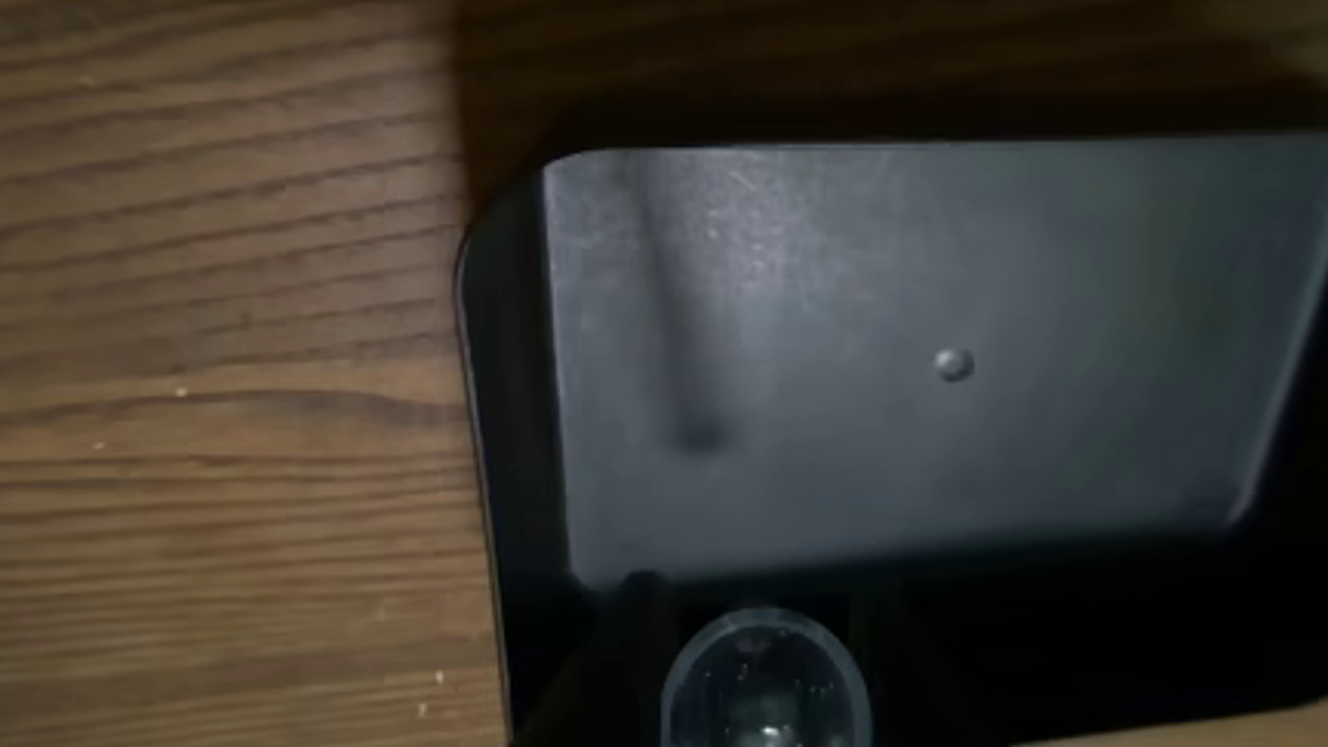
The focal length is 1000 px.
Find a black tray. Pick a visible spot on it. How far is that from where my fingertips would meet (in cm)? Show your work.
Where the fingertips would meet: at (758, 632), depth ≈ 9.6 cm
Black tray: at (1062, 382), depth ≈ 21.4 cm
Ahead = object depth - fingertip depth = 21.4 - 9.6 = 11.8 cm
Right of the fingertips ≈ 6.5 cm
Down from the fingertips ≈ -1.0 cm
Distance = √(ahead² + right² + down²) = √(11.8² + 6.5² + (-1.0)²) = 13.5 cm
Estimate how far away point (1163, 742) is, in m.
0.280
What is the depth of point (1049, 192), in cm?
19.4
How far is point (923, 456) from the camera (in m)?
0.216
